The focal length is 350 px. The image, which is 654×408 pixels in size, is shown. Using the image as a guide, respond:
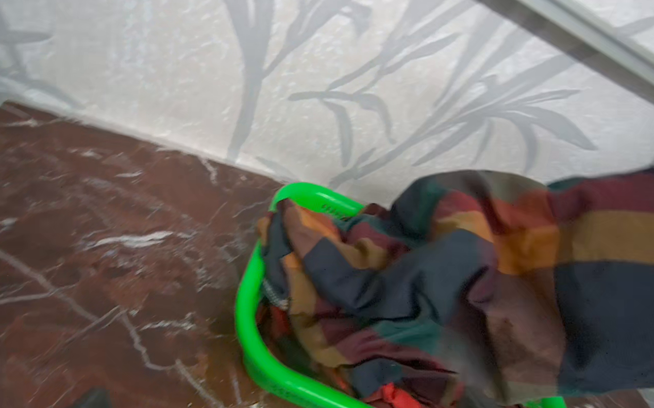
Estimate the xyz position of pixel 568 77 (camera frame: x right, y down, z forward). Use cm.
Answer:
(39.4, -19.5, 63.7)

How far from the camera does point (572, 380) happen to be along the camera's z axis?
0.923 feet

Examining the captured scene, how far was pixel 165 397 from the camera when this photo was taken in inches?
11.96

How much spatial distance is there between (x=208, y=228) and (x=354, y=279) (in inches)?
9.77

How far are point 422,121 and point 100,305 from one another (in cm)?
55.8

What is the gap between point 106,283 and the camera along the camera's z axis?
0.346 metres

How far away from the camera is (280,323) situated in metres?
0.342

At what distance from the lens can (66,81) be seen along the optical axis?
18.88 inches

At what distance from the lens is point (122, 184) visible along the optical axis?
44.2 cm

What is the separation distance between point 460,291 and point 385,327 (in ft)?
0.213

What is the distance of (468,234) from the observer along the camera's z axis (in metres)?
0.291

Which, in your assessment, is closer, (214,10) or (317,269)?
(317,269)

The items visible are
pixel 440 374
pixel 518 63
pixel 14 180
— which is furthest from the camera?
pixel 518 63

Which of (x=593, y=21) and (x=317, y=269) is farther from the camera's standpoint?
(x=593, y=21)

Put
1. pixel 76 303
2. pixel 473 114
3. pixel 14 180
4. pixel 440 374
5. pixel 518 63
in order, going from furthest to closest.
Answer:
1. pixel 473 114
2. pixel 518 63
3. pixel 14 180
4. pixel 76 303
5. pixel 440 374

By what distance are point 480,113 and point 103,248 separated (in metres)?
0.626

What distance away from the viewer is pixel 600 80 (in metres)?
0.649

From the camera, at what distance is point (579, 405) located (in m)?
0.586

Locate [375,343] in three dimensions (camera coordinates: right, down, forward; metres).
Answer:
(0.038, 0.108, 0.292)

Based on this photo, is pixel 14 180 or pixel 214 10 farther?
pixel 214 10

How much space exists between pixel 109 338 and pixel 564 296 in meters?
0.397

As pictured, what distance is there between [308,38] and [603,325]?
452mm

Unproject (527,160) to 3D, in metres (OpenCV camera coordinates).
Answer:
(0.389, -0.079, 0.746)
